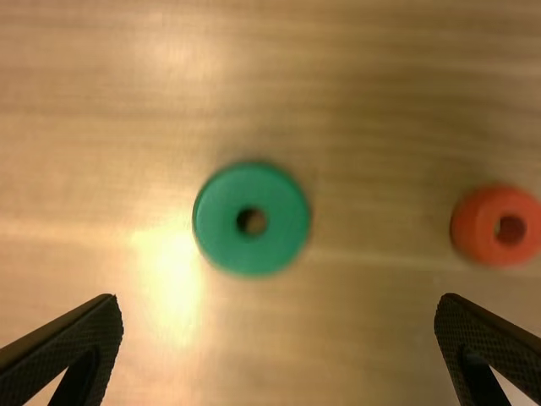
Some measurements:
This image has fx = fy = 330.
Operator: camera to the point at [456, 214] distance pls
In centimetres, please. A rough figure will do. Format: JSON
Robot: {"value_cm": 17}
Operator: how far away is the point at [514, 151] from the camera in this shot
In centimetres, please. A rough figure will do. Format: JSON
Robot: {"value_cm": 18}
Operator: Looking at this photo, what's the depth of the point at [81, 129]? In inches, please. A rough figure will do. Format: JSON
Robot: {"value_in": 7}
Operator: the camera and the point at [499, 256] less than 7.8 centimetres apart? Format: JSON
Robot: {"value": false}
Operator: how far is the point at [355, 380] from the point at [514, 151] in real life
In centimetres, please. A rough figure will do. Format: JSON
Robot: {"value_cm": 16}
